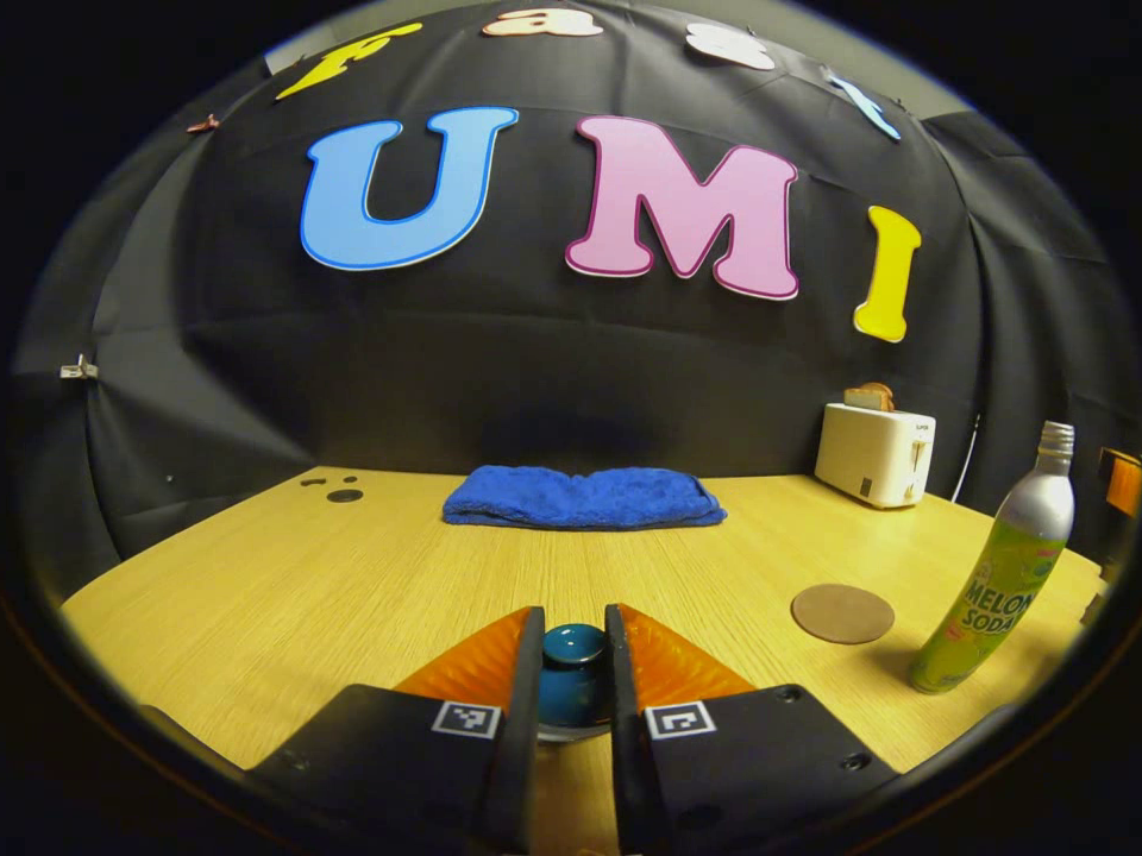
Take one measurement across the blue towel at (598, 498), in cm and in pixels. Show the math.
Actual size ~ 32.5 cm
Edge pixels: (449, 497), (716, 499)
Size in pixels = sqrt((716 - 449)**2 + (499 - 497)**2) = 267 px
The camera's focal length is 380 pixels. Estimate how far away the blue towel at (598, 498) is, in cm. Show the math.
Distance = focal length * actual size / size in pixels = 380 * 32.5 / 267 = 46.3 cm
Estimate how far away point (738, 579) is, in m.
0.295
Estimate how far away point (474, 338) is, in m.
0.479
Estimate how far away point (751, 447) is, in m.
0.571
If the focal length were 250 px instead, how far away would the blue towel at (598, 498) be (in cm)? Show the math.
Distance = focal length * actual size / size in pixels = 250 * 32.5 / 267 = 30.4 cm
